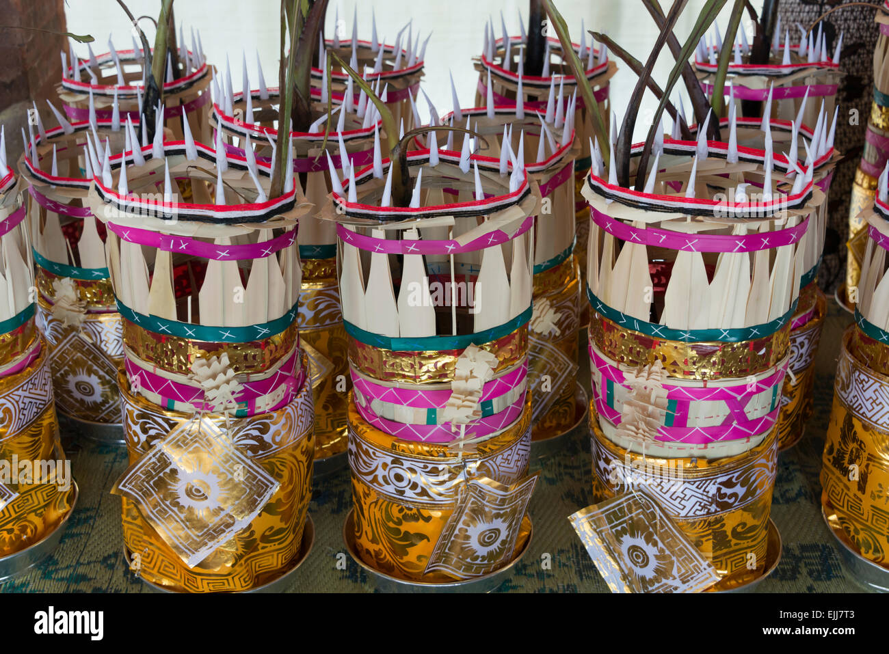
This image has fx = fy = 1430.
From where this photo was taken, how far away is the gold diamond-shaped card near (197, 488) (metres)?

1.124

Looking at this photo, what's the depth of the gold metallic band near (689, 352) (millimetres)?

1096

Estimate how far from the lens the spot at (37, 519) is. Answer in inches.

47.6

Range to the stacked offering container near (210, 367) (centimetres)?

109.1

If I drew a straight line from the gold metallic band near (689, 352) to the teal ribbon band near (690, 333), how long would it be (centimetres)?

1.8

